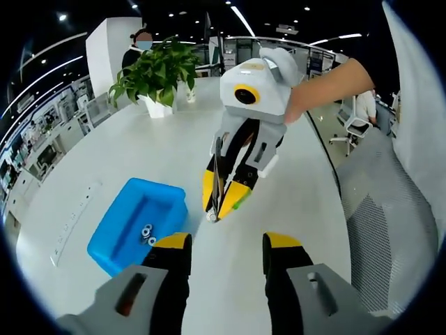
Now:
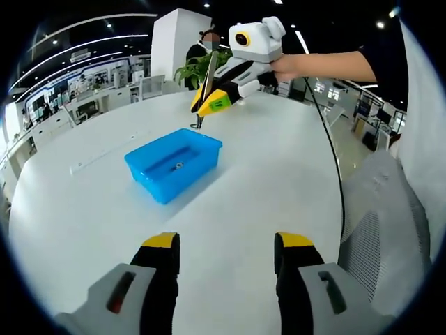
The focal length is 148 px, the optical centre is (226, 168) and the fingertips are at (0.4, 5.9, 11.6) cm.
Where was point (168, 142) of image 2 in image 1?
[124, 202]
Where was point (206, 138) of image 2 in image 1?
[165, 187]
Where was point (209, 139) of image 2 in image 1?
[169, 188]
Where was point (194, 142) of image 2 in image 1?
[151, 192]
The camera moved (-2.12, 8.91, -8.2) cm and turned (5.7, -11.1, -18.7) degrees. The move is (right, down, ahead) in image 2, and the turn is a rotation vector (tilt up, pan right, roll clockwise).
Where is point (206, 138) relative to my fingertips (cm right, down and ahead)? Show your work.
Same point in image 1: (165, 187)
Lens distortion: small
Corrected for the turn = (165, 187) rotated by (-5.7, 11.1, 18.7) degrees = (191, 185)
Shift in y = 185 - 138 = 47 px
Pixels from centre = 185 - 168 = 17 px
Depth = (focal length · move down - pixels from centre · move ahead) / shift = (148 · 8.91 - 17 · (-8.2)) / 47 = (1318.68 - (-139.4)) / 47 = 1458.08 / 47 = 31.0 cm
Right of the camera = (x - centre x) · depth / focal length = (206 - 226) · 31.0 / 148 = -4.2 cm
Down from the camera = (y - centre y) · depth / focal length = (138 - 168) · 31.0 / 148 = -6.3 cm
From the fingertips = (right, down, depth) - fingertips = (-4.2, -6.3, 31.0) - (0.4, 5.9, 11.6) = (-4.6, -12.2, 19.4) cm
Between the fingers? no
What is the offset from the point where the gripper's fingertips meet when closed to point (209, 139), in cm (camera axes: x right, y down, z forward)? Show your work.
Same point in image 1: (169, 188)
Lens distortion: small
Corrected for the turn = (169, 188) rotated by (-5.7, 11.1, 18.7) degrees = (194, 187)
Shift in y = 187 - 139 = 48 px
Pixels from centre = 187 - 168 = 19 px
Depth = (focal length · move down - pixels from centre · move ahead) / shift = (148 · 8.91 - 19 · (-8.2)) / 48 = (1318.68 - (-155.8)) / 48 = 1474.48 / 48 = 30.7 cm
Right of the camera = (x - centre x) · depth / focal length = (209 - 226) · 30.7 / 148 = -3.5 cm
Down from the camera = (y - centre y) · depth / focal length = (139 - 168) · 30.7 / 148 = -6.0 cm
From the fingertips = (right, down, depth) - fingertips = (-3.5, -6.0, 30.7) - (0.4, 5.9, 11.6) = (-3.9, -11.9, 19.1) cm
Between the fingers? no
